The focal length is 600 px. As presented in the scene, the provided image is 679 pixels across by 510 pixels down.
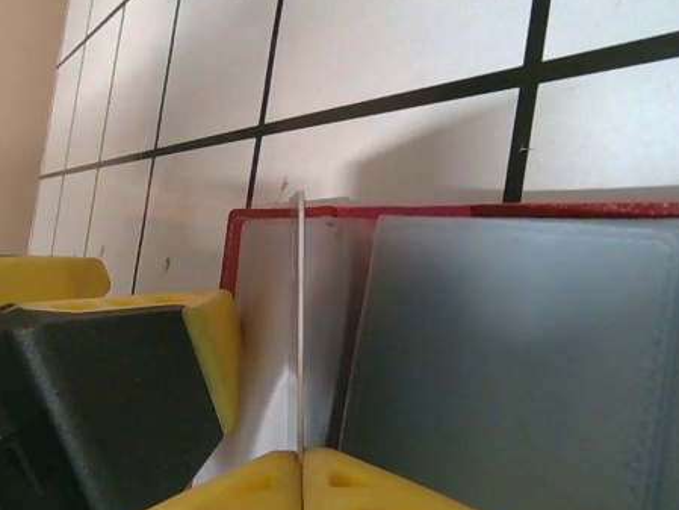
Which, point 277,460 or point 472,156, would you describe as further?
point 472,156

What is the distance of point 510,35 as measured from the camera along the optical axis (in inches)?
4.55

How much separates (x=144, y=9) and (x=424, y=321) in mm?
280

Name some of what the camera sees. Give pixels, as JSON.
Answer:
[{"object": "thin dark credit card", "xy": [301, 333]}]

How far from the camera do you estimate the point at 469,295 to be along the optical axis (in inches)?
3.94

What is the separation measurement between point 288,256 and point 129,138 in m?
0.198

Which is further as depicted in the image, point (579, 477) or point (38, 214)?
point (38, 214)

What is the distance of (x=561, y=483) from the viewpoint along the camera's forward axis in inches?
3.28

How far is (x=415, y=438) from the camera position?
0.345 ft

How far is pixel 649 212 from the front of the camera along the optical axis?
0.088m

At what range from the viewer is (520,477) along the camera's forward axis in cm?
8.8

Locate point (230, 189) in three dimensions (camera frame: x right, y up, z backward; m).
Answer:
(-0.037, 0.022, -0.201)

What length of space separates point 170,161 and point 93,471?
0.519 feet

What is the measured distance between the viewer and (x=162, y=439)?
13.2 cm

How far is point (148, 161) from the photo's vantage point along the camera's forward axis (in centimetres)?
27.4

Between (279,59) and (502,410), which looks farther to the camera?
(279,59)

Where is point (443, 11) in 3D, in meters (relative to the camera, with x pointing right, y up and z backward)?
(0.022, 0.052, -0.131)

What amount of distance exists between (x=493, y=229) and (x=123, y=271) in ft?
0.745
